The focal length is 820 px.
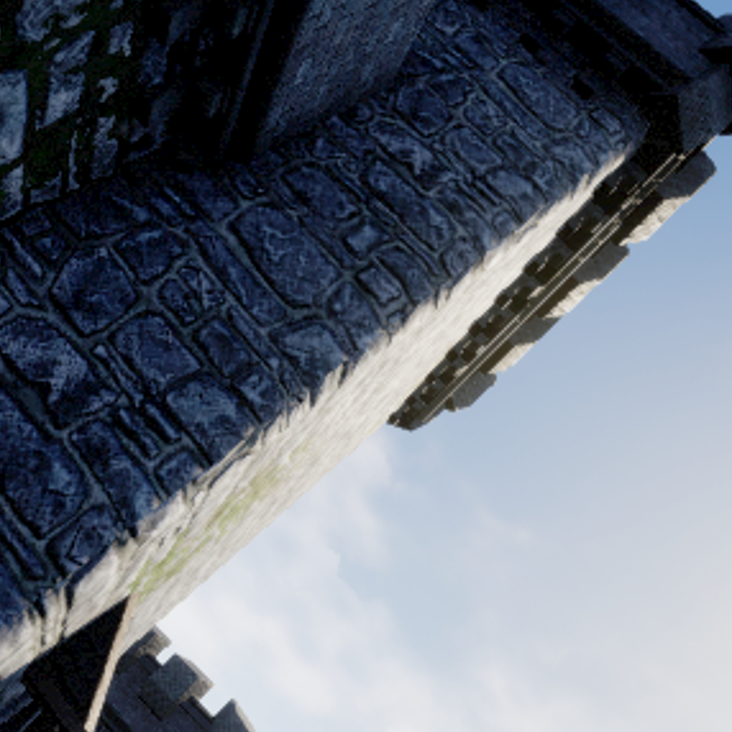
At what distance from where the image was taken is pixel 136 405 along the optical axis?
6.88 meters

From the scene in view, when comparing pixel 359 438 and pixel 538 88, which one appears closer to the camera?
pixel 538 88

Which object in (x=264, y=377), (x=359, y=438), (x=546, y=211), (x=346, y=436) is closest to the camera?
(x=264, y=377)

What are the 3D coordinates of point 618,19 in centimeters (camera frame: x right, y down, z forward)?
(364, -510, 1174)

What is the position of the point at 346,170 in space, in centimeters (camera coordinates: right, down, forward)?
(-24, -225, 908)

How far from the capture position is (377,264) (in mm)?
8574

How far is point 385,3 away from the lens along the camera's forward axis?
8086mm

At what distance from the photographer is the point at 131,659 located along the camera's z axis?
100ft

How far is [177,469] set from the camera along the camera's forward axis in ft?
22.4

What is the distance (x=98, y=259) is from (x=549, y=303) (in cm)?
1111

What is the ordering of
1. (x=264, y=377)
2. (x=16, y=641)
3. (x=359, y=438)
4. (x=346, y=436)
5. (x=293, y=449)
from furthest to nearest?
1. (x=359, y=438)
2. (x=346, y=436)
3. (x=293, y=449)
4. (x=264, y=377)
5. (x=16, y=641)

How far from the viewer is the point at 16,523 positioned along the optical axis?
20.0ft

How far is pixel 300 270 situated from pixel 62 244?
91.5 inches

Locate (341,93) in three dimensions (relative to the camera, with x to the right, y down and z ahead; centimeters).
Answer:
(-29, -316, 908)

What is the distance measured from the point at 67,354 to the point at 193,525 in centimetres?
237

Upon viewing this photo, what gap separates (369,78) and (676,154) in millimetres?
5362

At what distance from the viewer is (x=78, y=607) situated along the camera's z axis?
22.8 ft

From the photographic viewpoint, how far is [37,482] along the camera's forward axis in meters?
6.29

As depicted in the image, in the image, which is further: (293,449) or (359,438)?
(359,438)

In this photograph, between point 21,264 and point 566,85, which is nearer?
point 21,264

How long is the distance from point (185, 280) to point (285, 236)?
1.23 metres

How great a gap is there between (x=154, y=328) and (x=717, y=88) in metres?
9.07

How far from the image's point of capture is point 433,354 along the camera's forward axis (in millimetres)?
13950
